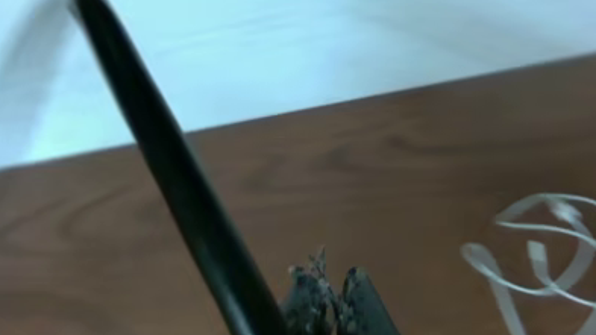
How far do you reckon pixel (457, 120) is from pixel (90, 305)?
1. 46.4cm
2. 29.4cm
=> 1
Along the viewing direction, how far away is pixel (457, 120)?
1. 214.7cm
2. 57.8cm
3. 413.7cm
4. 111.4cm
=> 2
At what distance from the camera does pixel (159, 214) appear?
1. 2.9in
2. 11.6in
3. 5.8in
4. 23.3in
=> 4
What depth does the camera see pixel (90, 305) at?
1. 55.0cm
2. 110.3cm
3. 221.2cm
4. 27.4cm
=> 1
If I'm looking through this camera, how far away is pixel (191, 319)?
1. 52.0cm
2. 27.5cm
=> 1
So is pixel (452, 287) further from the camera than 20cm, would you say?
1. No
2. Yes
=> 2
